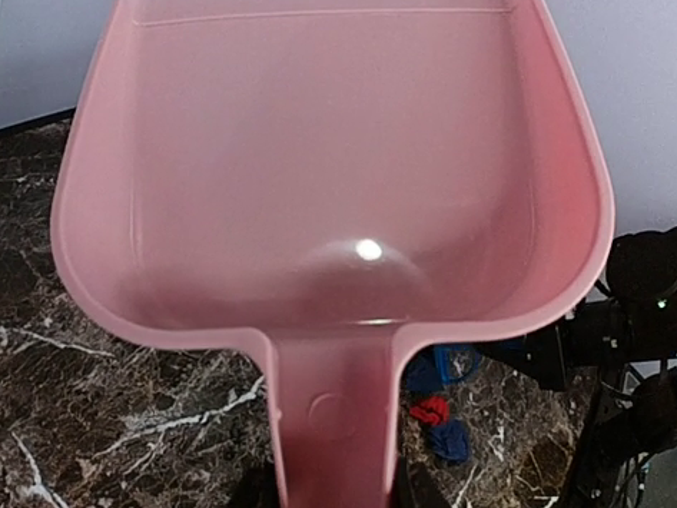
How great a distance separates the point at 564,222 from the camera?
0.394ft

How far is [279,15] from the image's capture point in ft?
0.483

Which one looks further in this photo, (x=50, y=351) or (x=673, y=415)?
(x=673, y=415)

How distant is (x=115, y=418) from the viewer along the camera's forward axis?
338 mm

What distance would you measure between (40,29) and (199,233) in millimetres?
443

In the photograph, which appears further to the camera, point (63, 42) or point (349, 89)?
point (63, 42)

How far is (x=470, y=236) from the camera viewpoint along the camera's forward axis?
136 millimetres

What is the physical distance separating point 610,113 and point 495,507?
66.6cm

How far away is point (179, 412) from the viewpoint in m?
0.367

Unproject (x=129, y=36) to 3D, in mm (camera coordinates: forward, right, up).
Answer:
(143, -70, 72)

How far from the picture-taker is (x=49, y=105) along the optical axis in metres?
0.492

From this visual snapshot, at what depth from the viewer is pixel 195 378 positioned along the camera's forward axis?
15.47 inches

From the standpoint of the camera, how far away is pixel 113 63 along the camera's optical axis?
0.135 meters

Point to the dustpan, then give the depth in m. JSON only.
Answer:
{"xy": [338, 168], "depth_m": 0.140}

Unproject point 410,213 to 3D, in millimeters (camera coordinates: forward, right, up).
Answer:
(138, 20, 11)

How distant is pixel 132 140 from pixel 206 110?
0.083ft

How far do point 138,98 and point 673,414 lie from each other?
58.5 centimetres

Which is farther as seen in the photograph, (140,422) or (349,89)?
(140,422)
